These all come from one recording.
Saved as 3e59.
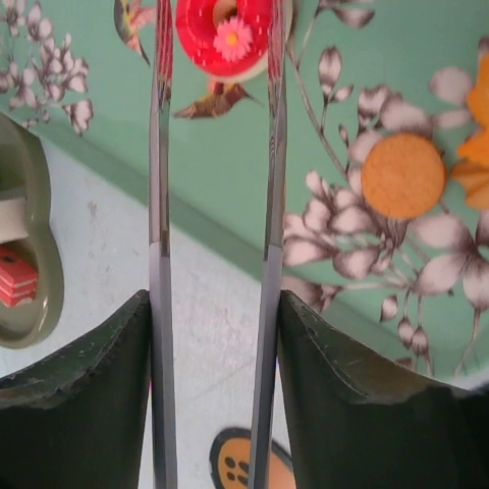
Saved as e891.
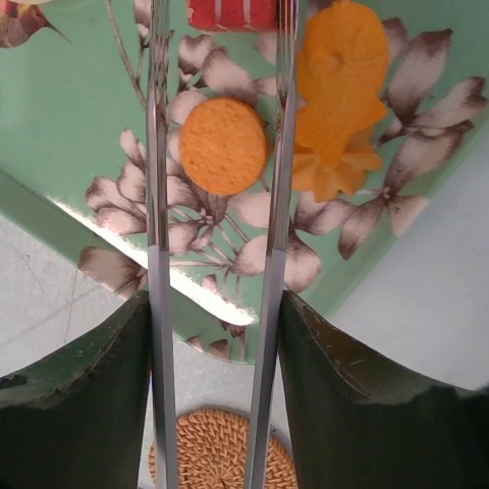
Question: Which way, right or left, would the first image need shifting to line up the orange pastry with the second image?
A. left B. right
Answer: A.

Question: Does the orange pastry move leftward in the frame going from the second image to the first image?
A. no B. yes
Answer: A.

